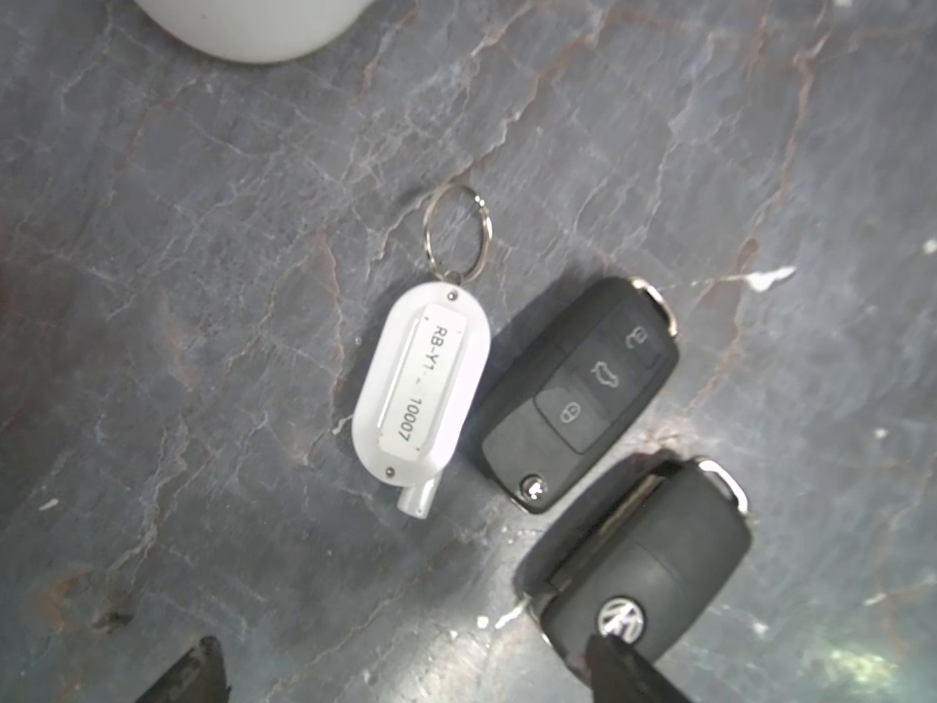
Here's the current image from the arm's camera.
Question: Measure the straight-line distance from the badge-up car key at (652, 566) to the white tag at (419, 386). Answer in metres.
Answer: Approximately 0.078 m.

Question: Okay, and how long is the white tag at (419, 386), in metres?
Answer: I'd guess 0.055 m.

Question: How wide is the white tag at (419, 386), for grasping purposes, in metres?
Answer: I'd estimate 0.030 m.

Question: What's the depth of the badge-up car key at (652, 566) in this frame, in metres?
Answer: I'd say 0.121 m.

